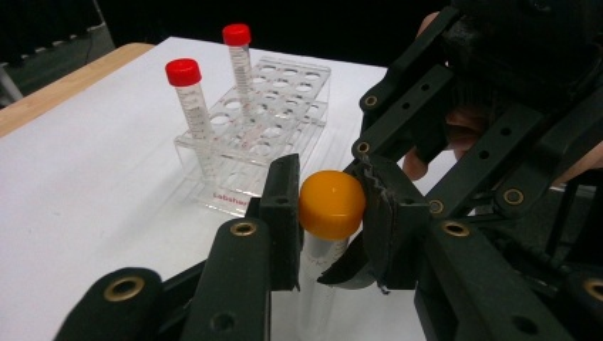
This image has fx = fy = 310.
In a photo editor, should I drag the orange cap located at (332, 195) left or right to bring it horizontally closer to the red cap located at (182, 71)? left
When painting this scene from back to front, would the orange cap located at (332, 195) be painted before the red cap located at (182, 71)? no
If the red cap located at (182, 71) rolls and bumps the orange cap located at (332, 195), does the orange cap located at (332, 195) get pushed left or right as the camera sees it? right
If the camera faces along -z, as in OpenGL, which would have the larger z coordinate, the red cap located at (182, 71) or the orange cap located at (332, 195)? the orange cap
